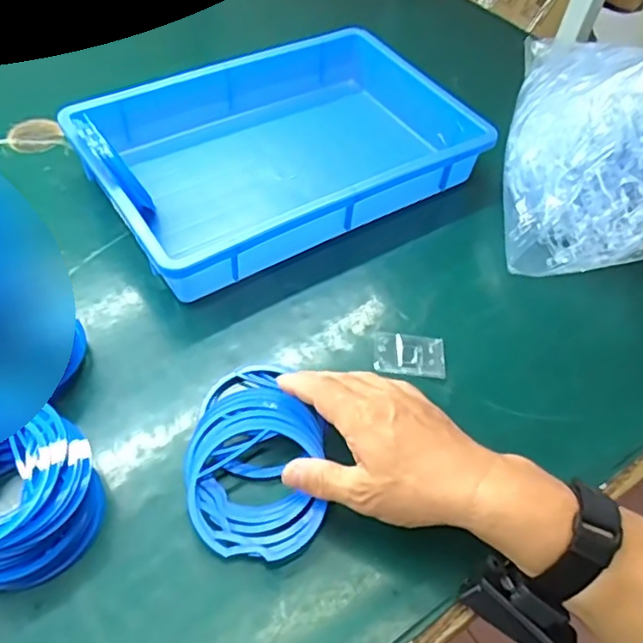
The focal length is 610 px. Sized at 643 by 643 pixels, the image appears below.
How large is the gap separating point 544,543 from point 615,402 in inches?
7.95

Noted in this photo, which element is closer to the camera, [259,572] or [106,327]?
[259,572]

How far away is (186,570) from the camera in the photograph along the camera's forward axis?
394mm

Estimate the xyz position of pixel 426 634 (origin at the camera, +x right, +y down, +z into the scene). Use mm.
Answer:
(66, 197, 383)

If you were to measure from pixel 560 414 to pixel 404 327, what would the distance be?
14.0 cm

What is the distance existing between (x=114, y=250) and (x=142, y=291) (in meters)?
0.058

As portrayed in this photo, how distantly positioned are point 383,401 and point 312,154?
0.355m

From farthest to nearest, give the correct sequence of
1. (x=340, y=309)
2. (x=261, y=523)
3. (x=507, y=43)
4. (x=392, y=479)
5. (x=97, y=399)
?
(x=507, y=43)
(x=340, y=309)
(x=97, y=399)
(x=261, y=523)
(x=392, y=479)

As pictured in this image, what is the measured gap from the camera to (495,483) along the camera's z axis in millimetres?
356

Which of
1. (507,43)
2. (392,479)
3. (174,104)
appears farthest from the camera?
(507,43)

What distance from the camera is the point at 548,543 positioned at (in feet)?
1.117

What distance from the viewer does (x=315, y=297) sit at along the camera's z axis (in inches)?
21.48

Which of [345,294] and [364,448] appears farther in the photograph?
[345,294]

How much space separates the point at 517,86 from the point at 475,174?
17.2 centimetres

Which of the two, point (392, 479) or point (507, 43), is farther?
point (507, 43)

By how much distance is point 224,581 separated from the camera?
1.291ft

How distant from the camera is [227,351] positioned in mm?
506

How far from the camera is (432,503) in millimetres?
360

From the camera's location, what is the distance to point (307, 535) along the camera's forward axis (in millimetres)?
401

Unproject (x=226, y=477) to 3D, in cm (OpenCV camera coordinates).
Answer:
(-6.7, 11.1, 43.3)

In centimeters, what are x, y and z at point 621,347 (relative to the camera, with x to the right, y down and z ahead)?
(25.7, 2.2, 52.2)

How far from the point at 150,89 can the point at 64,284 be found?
0.227 m

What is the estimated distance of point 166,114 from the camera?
0.646 m
